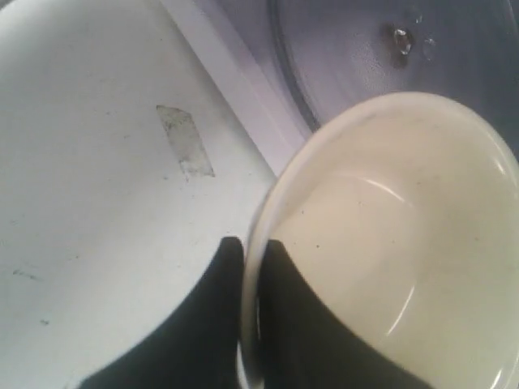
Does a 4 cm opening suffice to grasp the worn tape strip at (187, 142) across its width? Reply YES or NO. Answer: YES
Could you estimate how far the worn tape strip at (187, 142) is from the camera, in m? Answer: 0.259
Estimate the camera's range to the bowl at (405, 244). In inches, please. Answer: 6.8
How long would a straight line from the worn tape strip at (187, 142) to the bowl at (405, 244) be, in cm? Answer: 14.8
